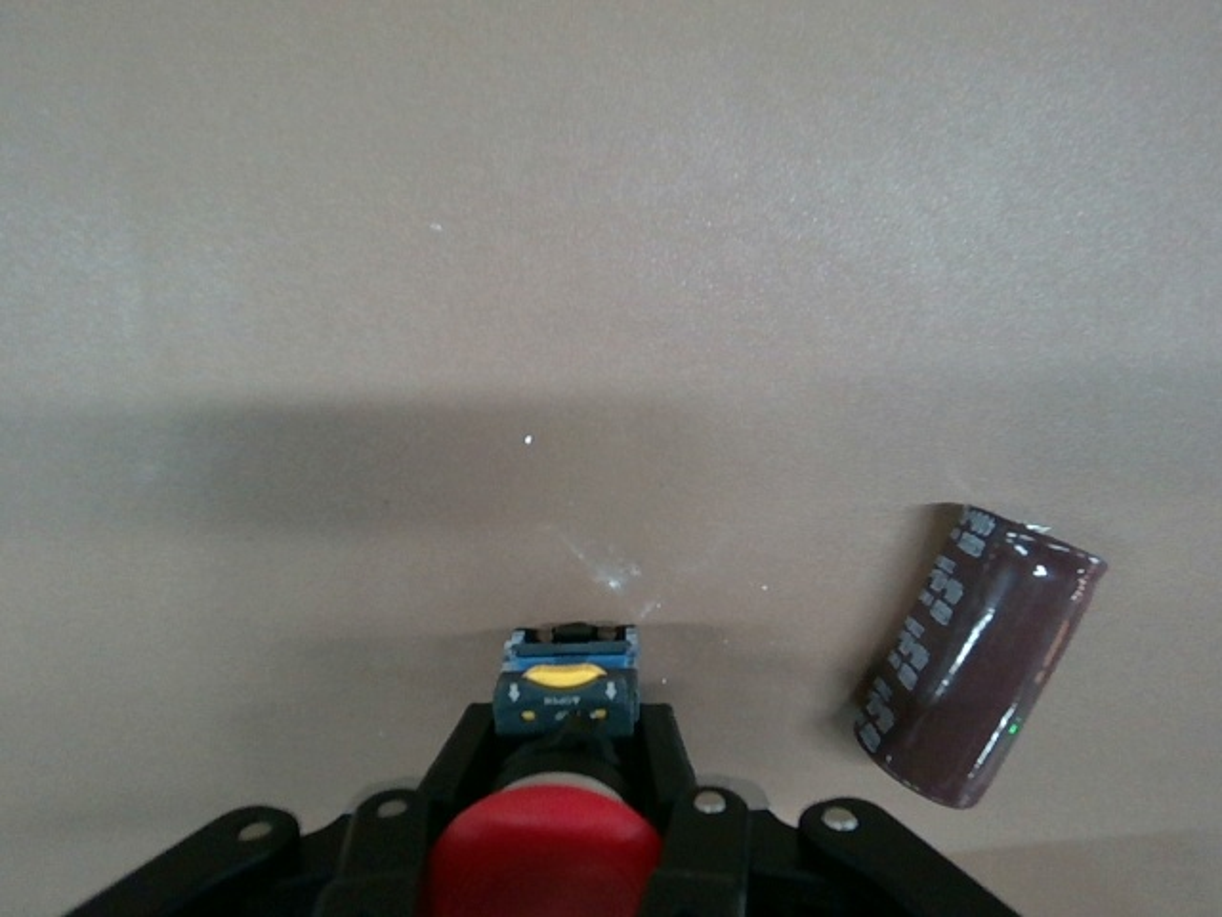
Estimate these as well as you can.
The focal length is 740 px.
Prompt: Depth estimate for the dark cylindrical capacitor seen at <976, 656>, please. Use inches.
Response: Approx. 6 in.

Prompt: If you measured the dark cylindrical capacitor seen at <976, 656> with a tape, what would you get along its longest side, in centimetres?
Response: Approx. 6 cm.

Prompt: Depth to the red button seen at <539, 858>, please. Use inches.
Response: Approx. 4 in.

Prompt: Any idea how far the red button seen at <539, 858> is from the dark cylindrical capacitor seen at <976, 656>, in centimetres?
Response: Approx. 10 cm.

